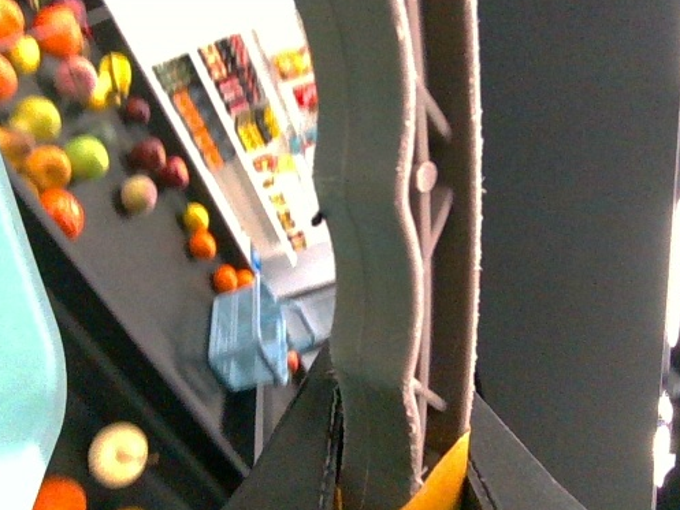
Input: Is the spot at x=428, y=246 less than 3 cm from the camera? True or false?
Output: False
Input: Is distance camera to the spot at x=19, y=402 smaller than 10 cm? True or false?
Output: False
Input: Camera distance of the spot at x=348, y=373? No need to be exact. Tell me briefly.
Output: Looks like 6 cm.
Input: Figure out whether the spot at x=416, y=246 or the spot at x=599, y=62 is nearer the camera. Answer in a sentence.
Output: The spot at x=416, y=246 sits closer.
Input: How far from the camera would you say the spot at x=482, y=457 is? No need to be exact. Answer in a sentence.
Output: It's about 7 cm away.
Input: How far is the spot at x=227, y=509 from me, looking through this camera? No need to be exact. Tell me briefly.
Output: 6 cm or so.
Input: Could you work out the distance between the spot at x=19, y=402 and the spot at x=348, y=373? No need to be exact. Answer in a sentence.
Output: That's roughly 22 cm.
